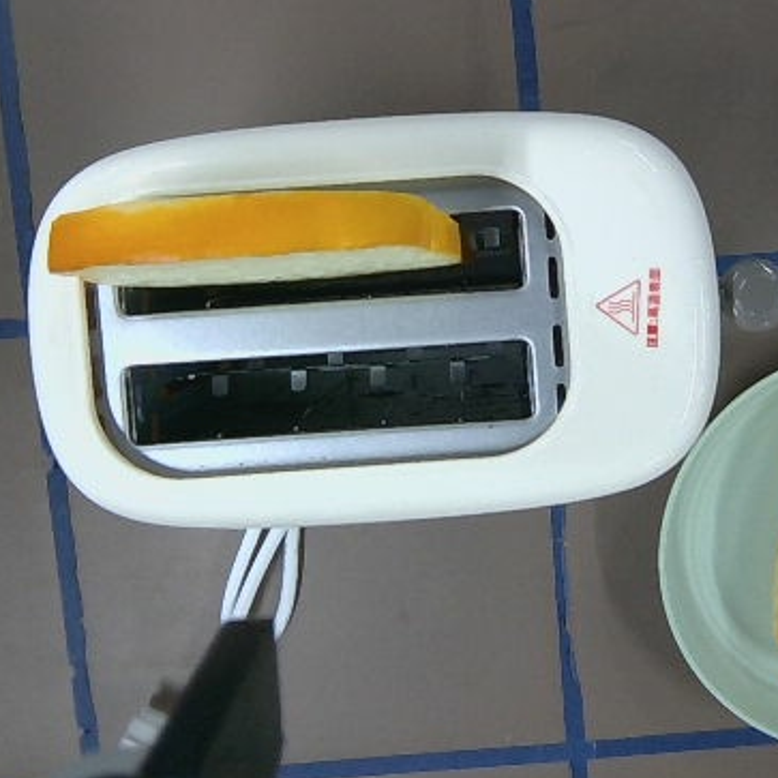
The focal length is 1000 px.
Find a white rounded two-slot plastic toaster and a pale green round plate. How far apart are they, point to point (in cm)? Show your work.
White rounded two-slot plastic toaster: at (541, 371), depth ≈ 31.8 cm
Pale green round plate: at (725, 509), depth ≈ 48.5 cm
Gap in the image plane ≈ 12.7 cm
Depth gap = 48.5 − 31.8 = 16.7 cm
Distance = √(gap in the image plane² + depth gap²) = √(12.7² + 16.7²) = 21.0 cm
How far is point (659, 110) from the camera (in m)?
0.47
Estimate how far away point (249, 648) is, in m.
0.13
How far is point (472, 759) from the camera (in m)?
0.50
